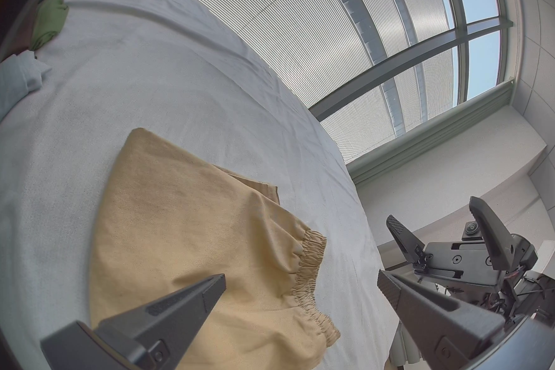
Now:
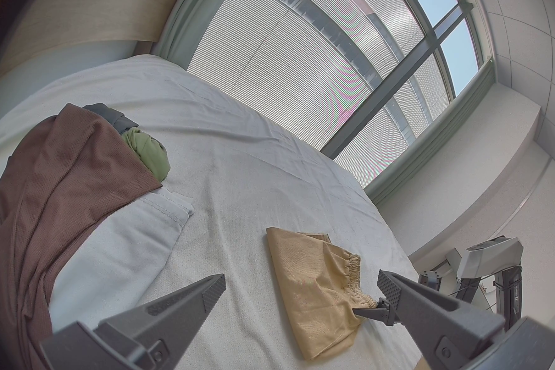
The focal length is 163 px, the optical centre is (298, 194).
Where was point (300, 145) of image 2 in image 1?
[283, 88]
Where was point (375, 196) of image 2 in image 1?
[355, 177]
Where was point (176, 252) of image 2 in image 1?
out of view
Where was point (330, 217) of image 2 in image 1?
[293, 170]
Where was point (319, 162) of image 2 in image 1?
[301, 113]
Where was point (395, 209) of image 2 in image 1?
[372, 195]
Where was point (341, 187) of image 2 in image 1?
[321, 148]
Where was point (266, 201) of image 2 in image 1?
[177, 102]
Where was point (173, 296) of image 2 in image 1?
on the gripper
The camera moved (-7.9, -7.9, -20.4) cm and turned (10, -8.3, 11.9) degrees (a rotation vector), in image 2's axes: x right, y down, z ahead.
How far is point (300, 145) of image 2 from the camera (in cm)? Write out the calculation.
In image 1: (283, 88)
Lens distortion: too large to triangulate
Depth ≈ 111.5 cm
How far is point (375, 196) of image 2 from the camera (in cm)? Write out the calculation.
In image 1: (355, 177)
Lens distortion: small
Corrected for the turn = (355, 177) rotated by (-10, 8.3, -11.9) degrees = (380, 191)
Disparity in x = 380 − 375 = 5 px, too small to triangulate
Depth ≈ 191.2 cm
